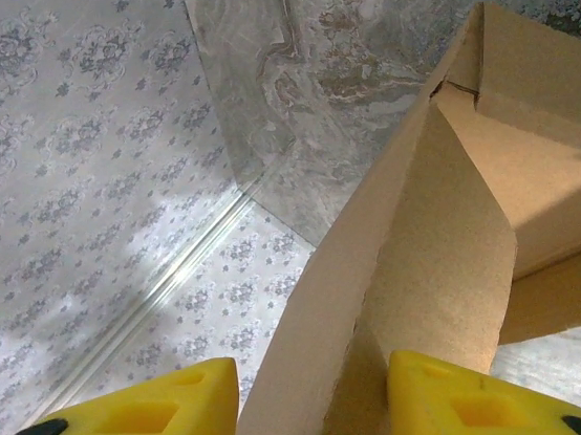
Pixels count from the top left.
Depth estimate for the spot at (67, 86), please. Report lengths in cm. -> 36.3 cm
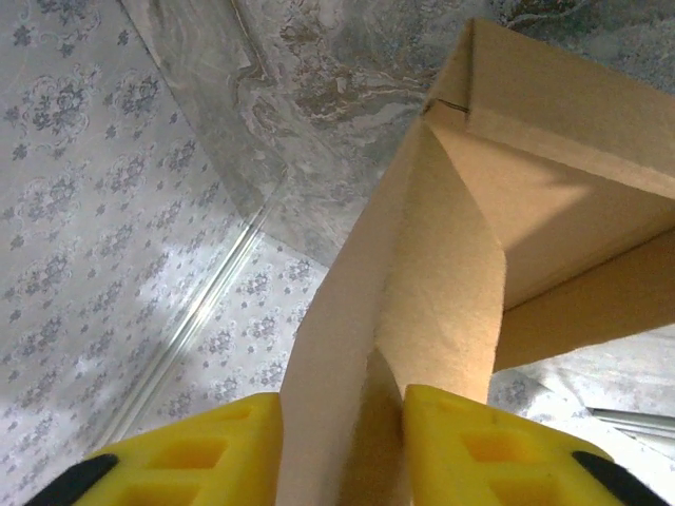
Depth estimate for the spot at (364, 30), please. Report lengths in cm. -> 22.8 cm
